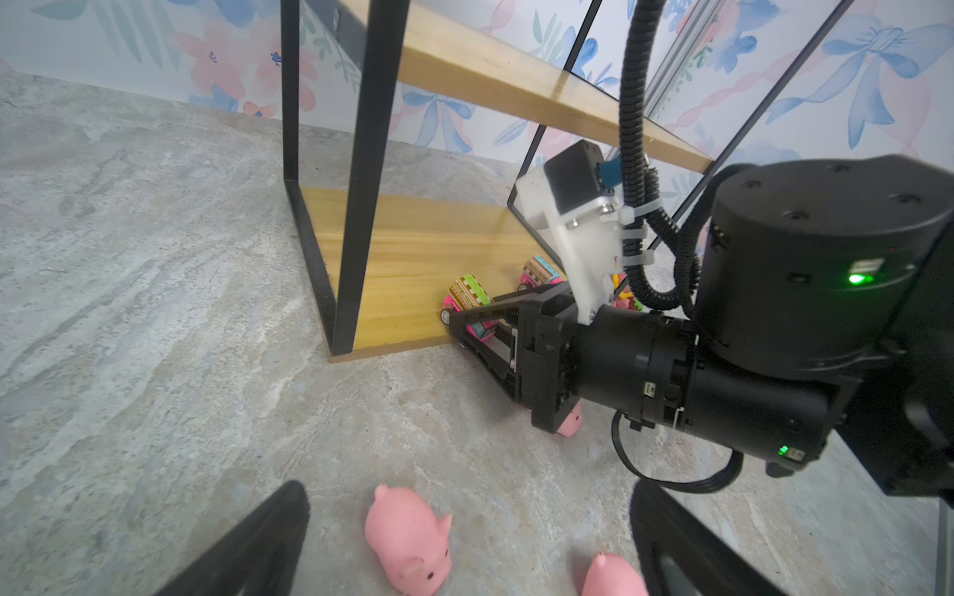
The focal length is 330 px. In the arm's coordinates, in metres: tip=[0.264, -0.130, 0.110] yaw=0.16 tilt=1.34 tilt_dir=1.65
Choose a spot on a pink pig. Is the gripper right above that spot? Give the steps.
Pink pig: pixel (405, 532)
Going straight down, the gripper lands at: (406, 576)
Gap right in the picture ≈ -0.003 m
Gap up in the picture ≈ 0.016 m
Picture right, in the arm's axes = (cos(yaw), sin(yaw)) = (cos(0.16), sin(0.16)) = (0.987, 0.159)
Picture up, in the arm's axes = (-sin(yaw), cos(yaw)) = (-0.159, 0.987)
Move = gap right · picture right + gap up · picture up = -0.003 · (0.987, 0.159) + 0.016 · (-0.159, 0.987) = (-0.006, 0.015) m
Target = tip + move = (0.264, -0.130) + (-0.006, 0.015) = (0.258, -0.115) m
Length of the move = √((-0.006)² + 0.015²) = 0.016 m
Lined up (within 0.02 m)? 0.016 < 0.02, so yes
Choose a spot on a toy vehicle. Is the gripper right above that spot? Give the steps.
Toy vehicle: pixel (534, 274)
Going straight down, the gripper lands at: (406, 576)
Gap right in the picture ≈ 0.095 m
Gap up in the picture ≈ 0.230 m
Picture right, in the arm's axes = (cos(yaw), sin(yaw)) = (cos(0.16), sin(0.16)) = (0.987, 0.159)
Picture up, in the arm's axes = (-sin(yaw), cos(yaw)) = (-0.159, 0.987)
Move = gap right · picture right + gap up · picture up = 0.095 · (0.987, 0.159) + 0.230 · (-0.159, 0.987) = (0.057, 0.242) m
Target = tip + move = (0.264, -0.130) + (0.057, 0.242) = (0.321, 0.112) m
Length of the move = √(0.057² + 0.242²) = 0.249 m
Lined up (within 0.02 m)? 0.249 ≥ 0.02, so no
